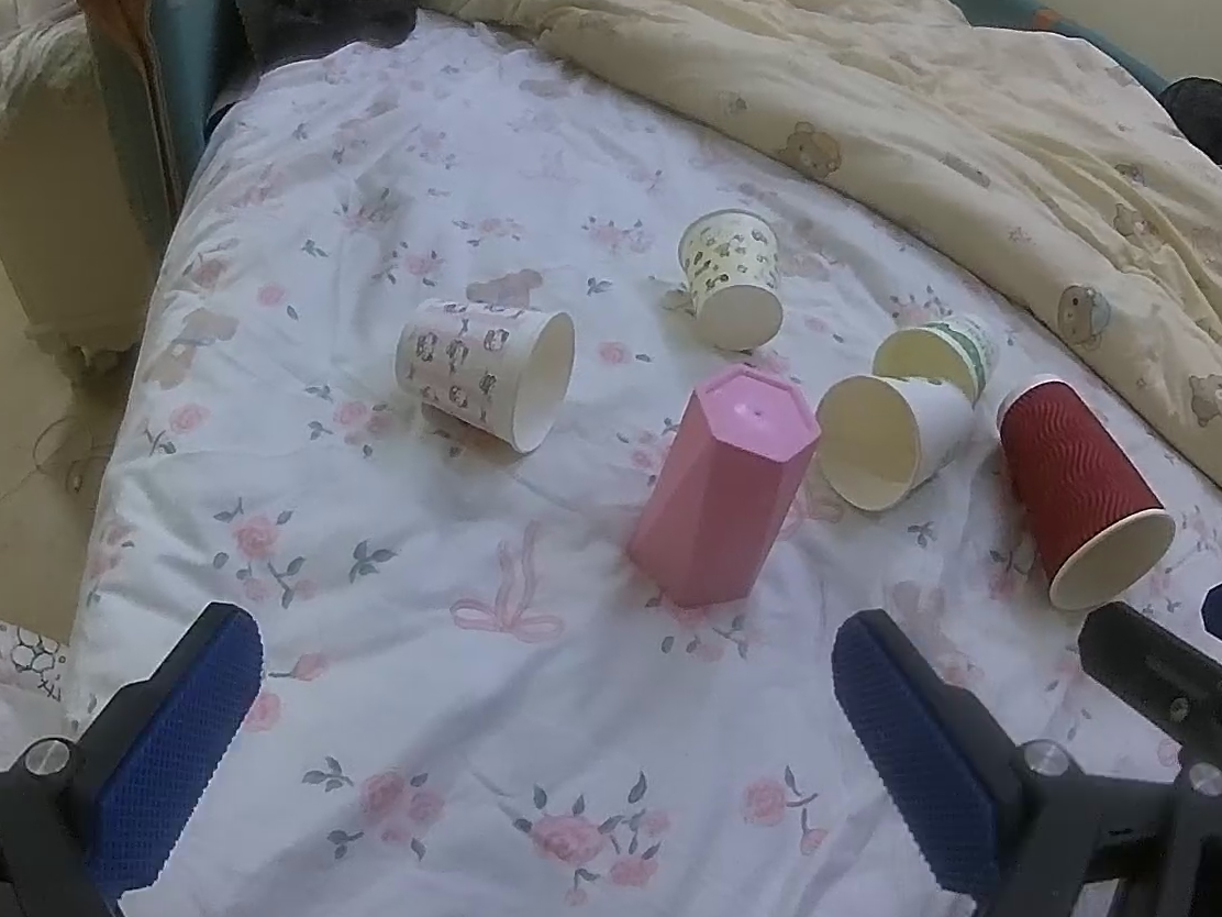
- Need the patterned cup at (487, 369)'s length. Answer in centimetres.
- About 9.1 cm.
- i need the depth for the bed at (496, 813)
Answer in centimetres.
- About 21.9 cm.
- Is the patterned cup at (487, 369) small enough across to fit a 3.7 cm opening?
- No.
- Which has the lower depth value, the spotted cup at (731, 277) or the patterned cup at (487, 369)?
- The patterned cup.
